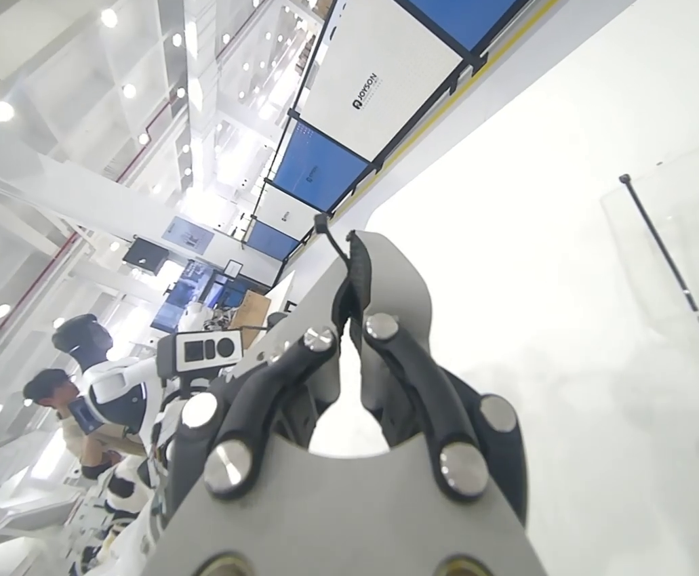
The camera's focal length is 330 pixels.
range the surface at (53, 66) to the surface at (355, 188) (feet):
13.8
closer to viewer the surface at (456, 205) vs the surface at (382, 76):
surface at (456, 205)
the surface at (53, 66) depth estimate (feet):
12.1
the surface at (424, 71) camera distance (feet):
6.9
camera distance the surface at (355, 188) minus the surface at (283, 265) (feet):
-5.8
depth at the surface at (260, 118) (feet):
19.2
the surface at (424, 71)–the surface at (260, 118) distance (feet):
15.6
